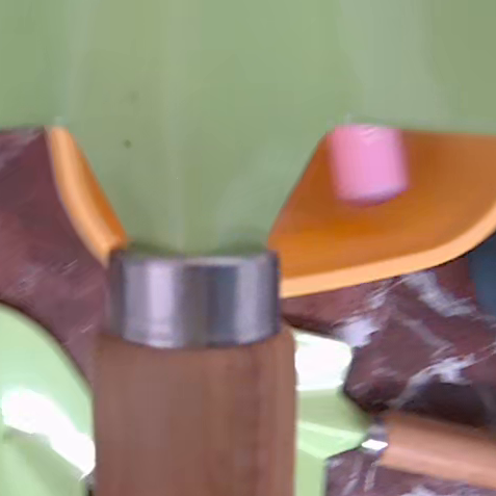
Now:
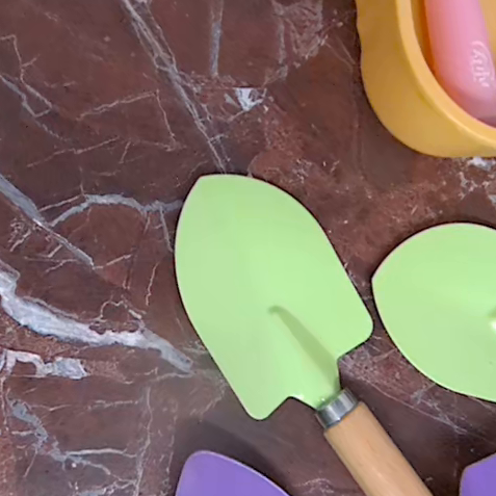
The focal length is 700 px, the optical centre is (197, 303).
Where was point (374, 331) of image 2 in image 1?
hidden
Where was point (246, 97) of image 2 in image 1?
out of view
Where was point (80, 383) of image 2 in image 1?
out of view
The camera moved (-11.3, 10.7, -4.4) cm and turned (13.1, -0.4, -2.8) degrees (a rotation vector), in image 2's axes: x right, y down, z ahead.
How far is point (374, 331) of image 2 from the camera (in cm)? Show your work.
Same point in image 1: hidden, so can't triangulate
Depth by eye ≈ 32.0 cm
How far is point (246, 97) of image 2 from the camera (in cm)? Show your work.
Same point in image 1: out of view, so can't triangulate
Depth by eye ≈ 31.3 cm
